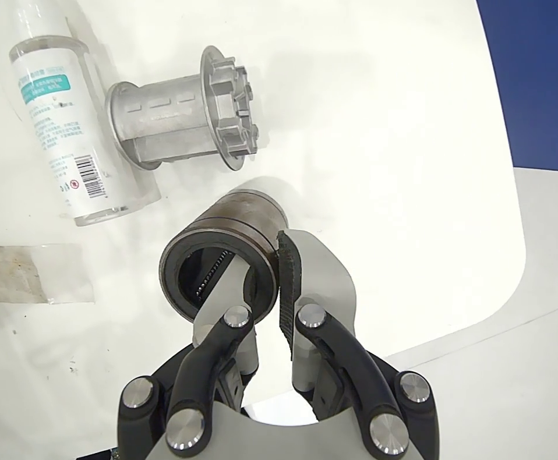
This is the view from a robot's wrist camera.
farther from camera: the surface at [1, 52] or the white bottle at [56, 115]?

surface at [1, 52]

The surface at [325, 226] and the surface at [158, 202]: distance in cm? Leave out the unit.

11.3

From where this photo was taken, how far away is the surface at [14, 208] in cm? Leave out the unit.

19.7

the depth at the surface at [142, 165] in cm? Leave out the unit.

16.4

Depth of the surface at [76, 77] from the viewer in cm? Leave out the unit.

14.4

